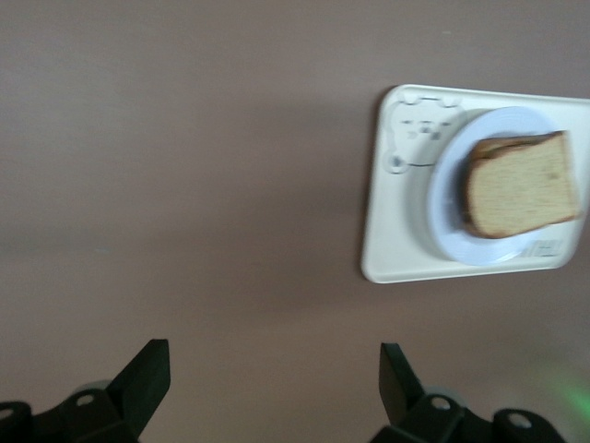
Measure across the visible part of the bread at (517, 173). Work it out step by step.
Real span ≈ 12.0 cm
Edges: (514, 138), (524, 231)
Apparent span = √((524 − 514)² + (231 − 138)²) = 94 px
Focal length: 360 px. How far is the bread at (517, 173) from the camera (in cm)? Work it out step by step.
Distance from the camera = focal length × real span ÷ apparent span = 360 × 12.0 ÷ 94 = 46.0 cm
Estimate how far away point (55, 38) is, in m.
0.338
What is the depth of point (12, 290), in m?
0.394
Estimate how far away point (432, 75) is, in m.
0.447
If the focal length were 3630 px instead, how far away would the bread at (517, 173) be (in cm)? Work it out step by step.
Distance from the camera = focal length × real span ÷ apparent span = 3630 × 12.0 ÷ 94 = 463.4 cm
